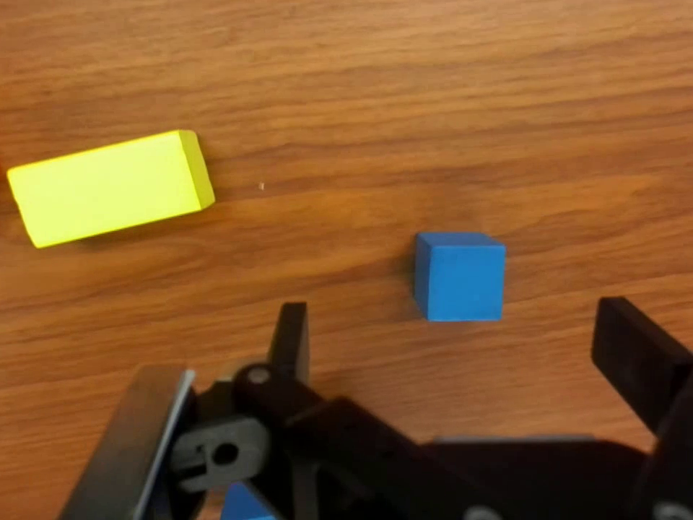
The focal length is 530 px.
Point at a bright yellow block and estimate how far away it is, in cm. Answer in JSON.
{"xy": [124, 185], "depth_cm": 18.2}
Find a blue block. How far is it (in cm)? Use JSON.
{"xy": [458, 257], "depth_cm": 19.0}
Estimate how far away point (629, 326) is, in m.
0.14
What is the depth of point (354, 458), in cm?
8.2
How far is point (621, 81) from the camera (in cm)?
21.2
